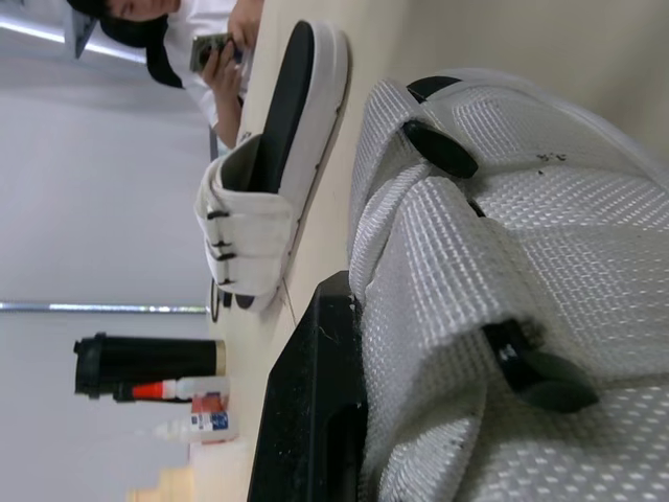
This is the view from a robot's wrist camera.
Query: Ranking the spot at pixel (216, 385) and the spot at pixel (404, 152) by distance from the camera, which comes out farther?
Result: the spot at pixel (216, 385)
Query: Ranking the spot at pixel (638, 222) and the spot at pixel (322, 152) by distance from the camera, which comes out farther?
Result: the spot at pixel (322, 152)
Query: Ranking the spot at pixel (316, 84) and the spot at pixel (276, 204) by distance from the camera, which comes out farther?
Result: the spot at pixel (276, 204)
